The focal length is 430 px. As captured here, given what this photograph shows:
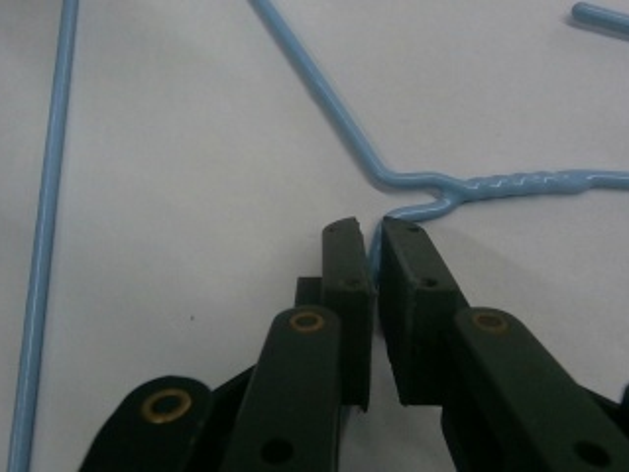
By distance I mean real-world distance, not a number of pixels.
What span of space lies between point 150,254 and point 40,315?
0.128 feet

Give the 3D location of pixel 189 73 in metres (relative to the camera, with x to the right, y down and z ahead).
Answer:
(-0.040, -0.053, 0.140)

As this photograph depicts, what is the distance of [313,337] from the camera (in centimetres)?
6.4

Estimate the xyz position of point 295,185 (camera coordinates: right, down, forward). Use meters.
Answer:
(-0.005, -0.013, 0.108)

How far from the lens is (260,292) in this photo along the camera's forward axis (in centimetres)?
10.1

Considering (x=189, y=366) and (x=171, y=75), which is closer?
(x=189, y=366)

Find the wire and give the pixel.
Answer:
[521, 181]

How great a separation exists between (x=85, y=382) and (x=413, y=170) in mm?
107

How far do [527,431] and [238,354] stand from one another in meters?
0.066

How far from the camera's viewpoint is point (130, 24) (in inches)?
5.88

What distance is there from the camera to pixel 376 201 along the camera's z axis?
0.344 ft

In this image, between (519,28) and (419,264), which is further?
(519,28)

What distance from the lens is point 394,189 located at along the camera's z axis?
4.47 inches

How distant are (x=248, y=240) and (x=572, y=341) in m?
0.076

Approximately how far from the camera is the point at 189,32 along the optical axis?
145mm

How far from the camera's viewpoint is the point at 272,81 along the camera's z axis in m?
0.134

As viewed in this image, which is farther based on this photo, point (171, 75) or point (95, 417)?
point (171, 75)

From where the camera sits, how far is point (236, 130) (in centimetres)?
11.9
